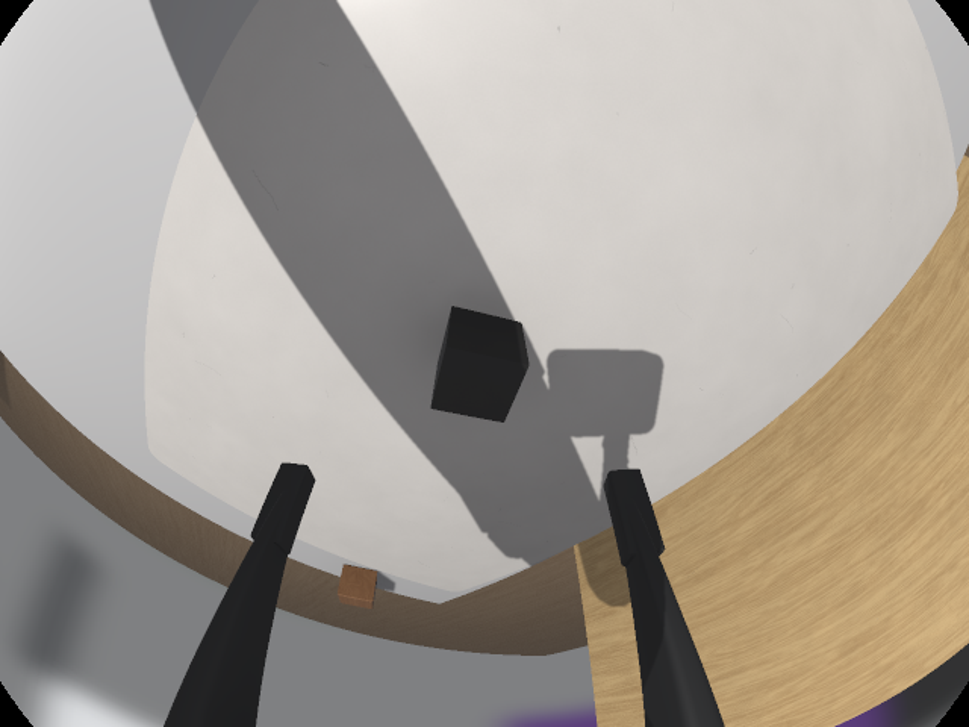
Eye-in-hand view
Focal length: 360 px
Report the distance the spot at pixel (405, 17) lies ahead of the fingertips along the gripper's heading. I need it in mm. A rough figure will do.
72 mm.
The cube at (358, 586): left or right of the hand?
Left.
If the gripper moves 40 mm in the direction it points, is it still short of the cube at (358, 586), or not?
Yes.
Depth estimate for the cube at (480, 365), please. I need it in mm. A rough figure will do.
131 mm.
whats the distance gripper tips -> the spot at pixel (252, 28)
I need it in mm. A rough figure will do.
184 mm.
